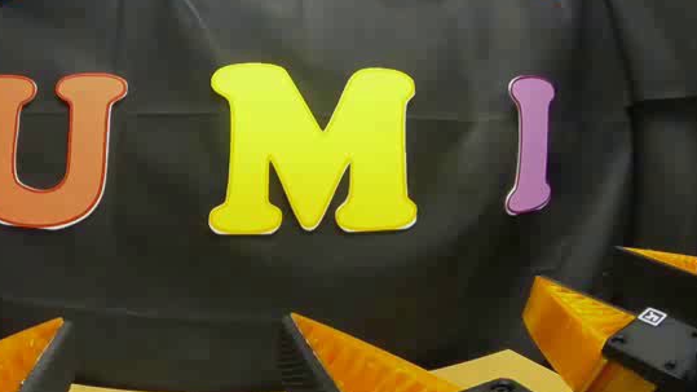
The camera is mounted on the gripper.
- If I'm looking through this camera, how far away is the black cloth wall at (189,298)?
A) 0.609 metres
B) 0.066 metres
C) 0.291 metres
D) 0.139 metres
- A
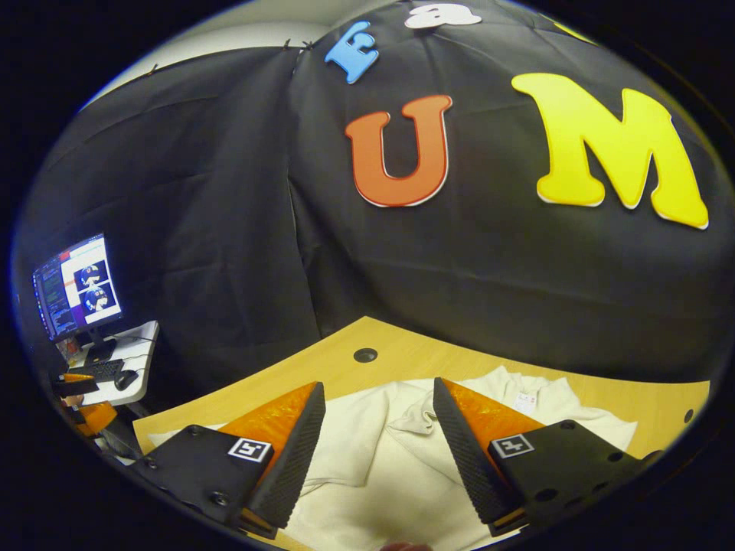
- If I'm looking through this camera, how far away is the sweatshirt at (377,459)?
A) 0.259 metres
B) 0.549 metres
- A
